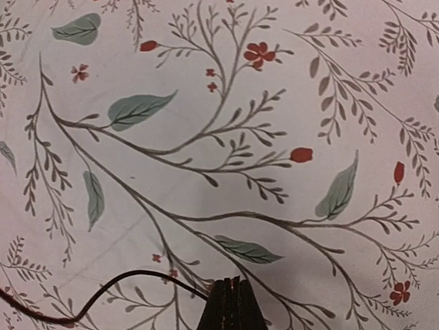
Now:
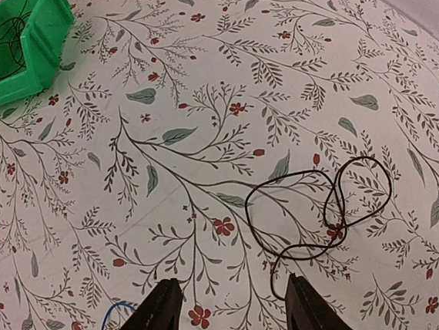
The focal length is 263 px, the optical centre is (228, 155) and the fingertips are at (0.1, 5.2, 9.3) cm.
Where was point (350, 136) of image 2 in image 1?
out of view
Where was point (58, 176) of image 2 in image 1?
out of view
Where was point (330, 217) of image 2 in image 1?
[400, 275]
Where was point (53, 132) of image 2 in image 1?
out of view
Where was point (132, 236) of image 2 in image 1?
[77, 291]
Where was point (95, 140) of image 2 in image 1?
[6, 119]
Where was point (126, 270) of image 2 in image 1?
out of view
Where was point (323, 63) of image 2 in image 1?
out of view
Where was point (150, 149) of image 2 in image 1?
[88, 140]
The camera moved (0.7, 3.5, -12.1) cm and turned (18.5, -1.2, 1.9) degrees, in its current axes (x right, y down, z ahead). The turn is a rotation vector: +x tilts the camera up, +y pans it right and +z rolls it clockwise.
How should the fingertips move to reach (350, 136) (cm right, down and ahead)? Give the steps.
Match in image 1: out of view, so can't triangulate
Depth by eye ~ 22.4 cm
Right of the camera ~ 11.2 cm
Down from the camera ~ -1.8 cm
Offset = (right, down, depth) - fingertips = (11.2, -1.8, 22.4) - (0.1, 5.2, 9.3) = (11.1, -7.0, 13.1) cm
Between the fingers? no
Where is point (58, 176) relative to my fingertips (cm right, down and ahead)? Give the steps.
Match in image 1: out of view, so can't triangulate
Depth by eye ~ 22.4 cm
Right of the camera ~ -16.9 cm
Down from the camera ~ 2.2 cm
Offset = (right, down, depth) - fingertips = (-16.9, 2.2, 22.4) - (0.1, 5.2, 9.3) = (-17.0, -3.0, 13.1) cm
Between the fingers? no
